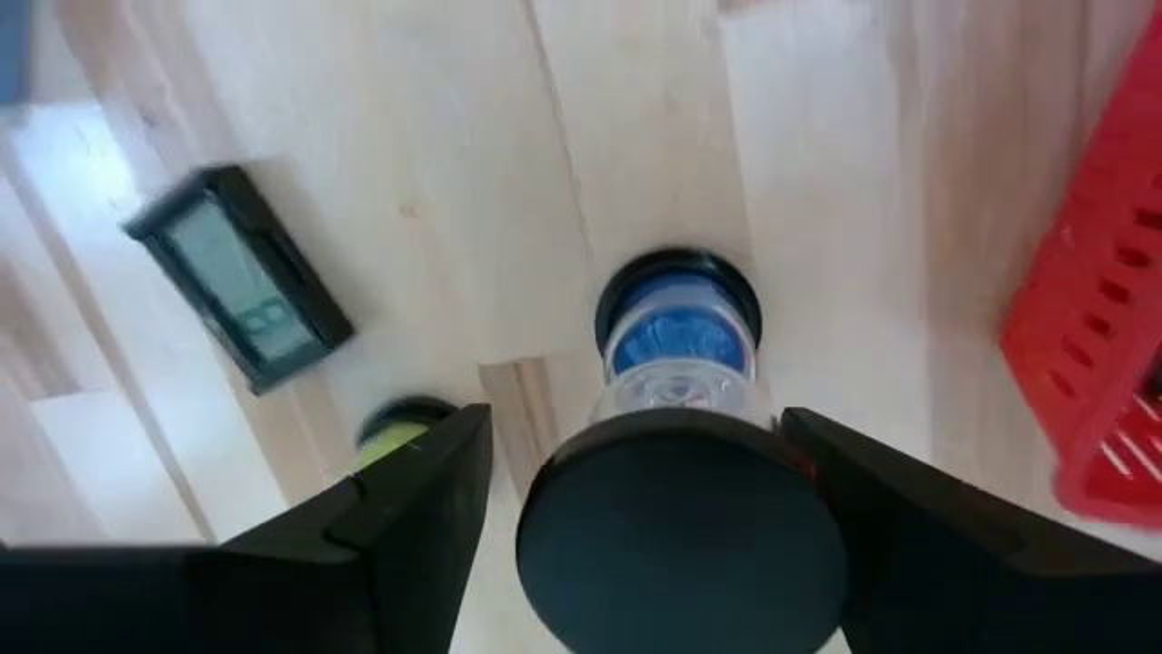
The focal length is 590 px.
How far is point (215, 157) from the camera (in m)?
0.173
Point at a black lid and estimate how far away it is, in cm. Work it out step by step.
Pixel: (683, 560)
Endpoints: (518, 531), (837, 531)
Apparent span = 837 − 518 = 319 px
Actual span ≈ 3.8 cm
Depth = focal length × actual span / apparent span = 590 × 3.8 / 319 = 7.0 cm
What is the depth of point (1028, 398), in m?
0.135
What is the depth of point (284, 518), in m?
0.065
